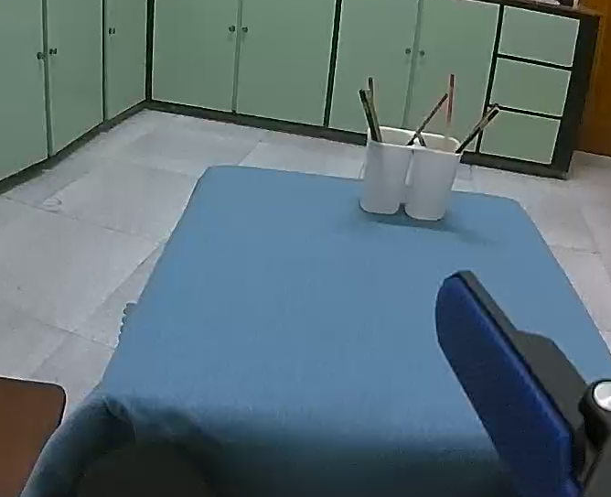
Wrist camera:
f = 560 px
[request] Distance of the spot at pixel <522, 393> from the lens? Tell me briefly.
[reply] It's roughly 9.7 centimetres from the lens.
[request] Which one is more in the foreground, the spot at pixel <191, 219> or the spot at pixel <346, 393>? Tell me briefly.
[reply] The spot at pixel <346, 393> is the nearer one.
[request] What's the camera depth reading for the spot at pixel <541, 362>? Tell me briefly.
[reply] Looks like 9.9 centimetres.
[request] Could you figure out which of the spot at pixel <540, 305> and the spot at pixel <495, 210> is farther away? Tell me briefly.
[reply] It's the spot at pixel <495, 210>.
